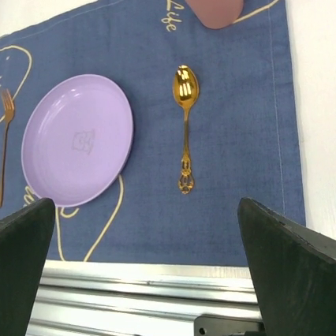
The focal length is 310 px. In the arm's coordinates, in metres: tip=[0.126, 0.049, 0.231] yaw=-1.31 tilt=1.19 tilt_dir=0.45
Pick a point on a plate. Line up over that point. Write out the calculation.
Plate: at (78, 139)
Where the gripper would land: (235, 228)
Offset right in the image ≈ -0.224 m
Offset up in the image ≈ 0.138 m
Image right, in the arm's axes = (cos(yaw), sin(yaw)) = (cos(-1.31), sin(-1.31)) = (0.258, -0.966)
Image up, in the arm's axes = (-sin(yaw), cos(yaw)) = (0.966, 0.258)
Move = offset right × image right + offset up × image up = -0.224 × (0.258, -0.966) + 0.138 × (0.966, 0.258) = (0.076, 0.252) m
New position = tip + move = (0.126, 0.049) + (0.076, 0.252) = (0.202, 0.301) m
Distance to move = √(0.076² + 0.252²) = 0.263 m
Lined up to begin with (within 0.02 m)? 0.263 ≥ 0.02, so no
